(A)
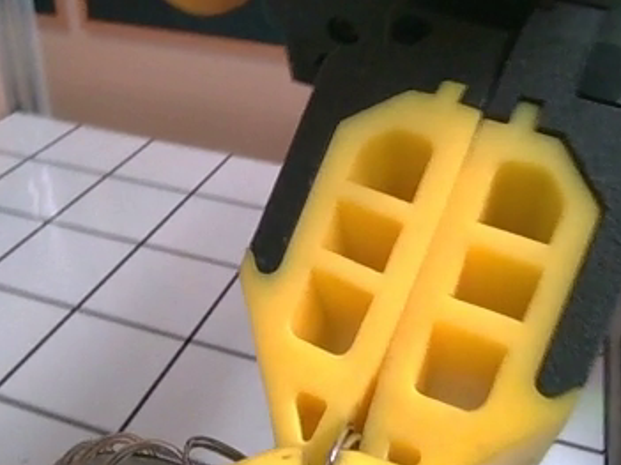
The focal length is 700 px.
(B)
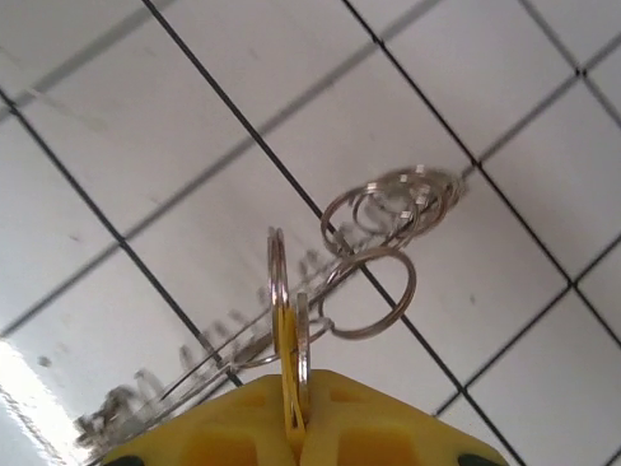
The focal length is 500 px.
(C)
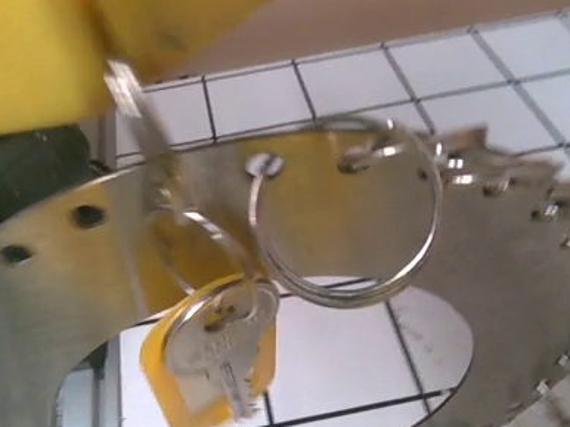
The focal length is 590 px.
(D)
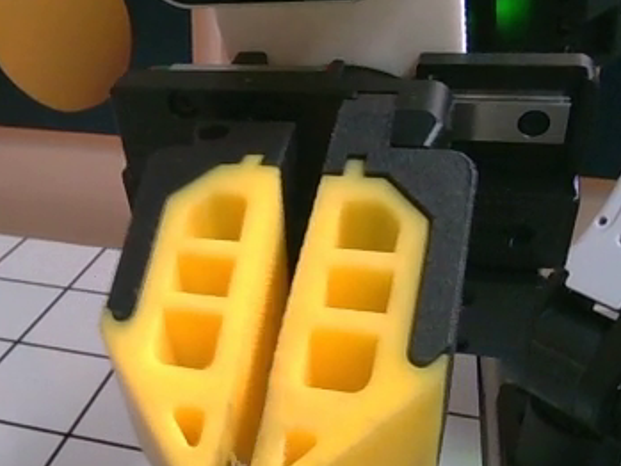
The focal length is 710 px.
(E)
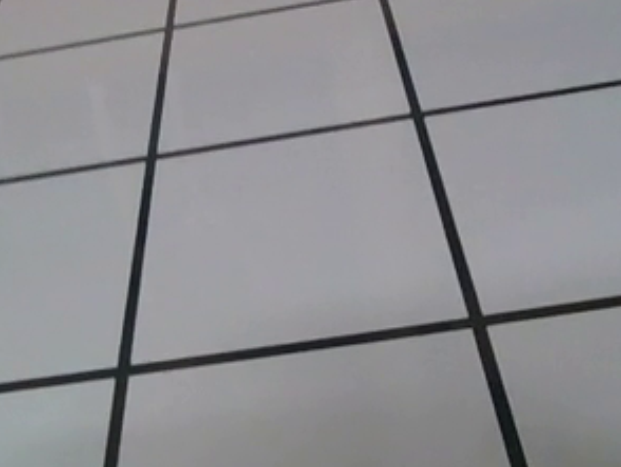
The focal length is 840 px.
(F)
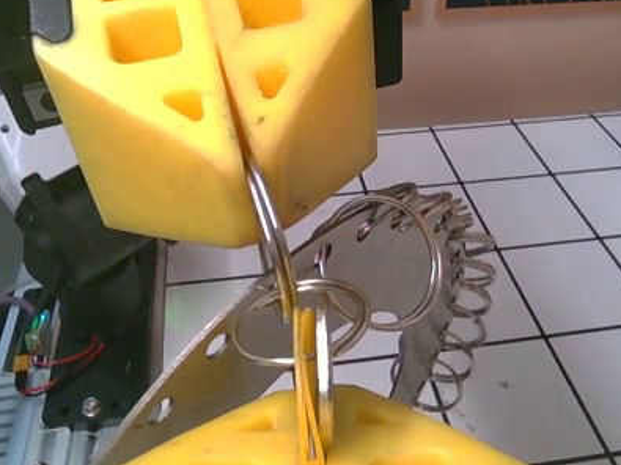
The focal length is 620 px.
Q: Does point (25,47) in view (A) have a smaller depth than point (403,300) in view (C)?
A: nope
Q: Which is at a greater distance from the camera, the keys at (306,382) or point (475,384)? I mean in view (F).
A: point (475,384)
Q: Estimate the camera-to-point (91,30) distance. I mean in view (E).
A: 15.5 in
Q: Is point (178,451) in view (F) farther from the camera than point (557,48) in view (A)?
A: nope
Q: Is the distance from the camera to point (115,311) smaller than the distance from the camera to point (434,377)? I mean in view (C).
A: yep
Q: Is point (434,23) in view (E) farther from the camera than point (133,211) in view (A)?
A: nope
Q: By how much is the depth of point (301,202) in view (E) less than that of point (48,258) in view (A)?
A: 13.0 in
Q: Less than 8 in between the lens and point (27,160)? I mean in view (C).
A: nope
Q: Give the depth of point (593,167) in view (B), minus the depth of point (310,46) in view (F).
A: 10.0 in
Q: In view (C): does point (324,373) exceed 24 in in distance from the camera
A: nope
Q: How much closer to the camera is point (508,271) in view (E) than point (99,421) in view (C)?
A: 5.2 in
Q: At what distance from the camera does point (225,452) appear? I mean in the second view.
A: 2.8 in
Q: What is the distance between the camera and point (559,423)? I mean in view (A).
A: 3.6 in
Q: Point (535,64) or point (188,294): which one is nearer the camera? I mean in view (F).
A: point (188,294)
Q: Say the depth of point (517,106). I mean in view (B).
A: 13.1 in
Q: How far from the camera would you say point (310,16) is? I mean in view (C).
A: 27.4 in
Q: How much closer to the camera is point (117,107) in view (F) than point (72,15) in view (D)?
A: 26.2 in
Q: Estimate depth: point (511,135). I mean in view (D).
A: 5.8 in
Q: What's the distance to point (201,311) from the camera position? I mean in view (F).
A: 20.2 in
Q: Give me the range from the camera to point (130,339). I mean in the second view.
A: 11.1 in
